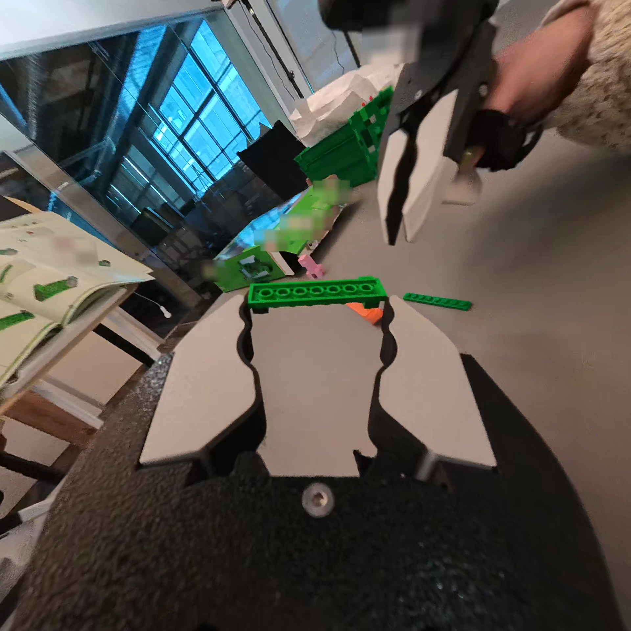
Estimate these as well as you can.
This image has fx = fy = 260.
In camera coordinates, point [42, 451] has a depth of 261 cm.
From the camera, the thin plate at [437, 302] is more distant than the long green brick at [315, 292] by 11 cm.
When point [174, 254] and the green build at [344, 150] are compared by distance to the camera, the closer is the green build at [344, 150].
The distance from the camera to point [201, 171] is 480 cm.
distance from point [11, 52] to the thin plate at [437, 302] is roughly 331 cm
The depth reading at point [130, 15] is 244 cm.
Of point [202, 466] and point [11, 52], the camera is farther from point [11, 52].
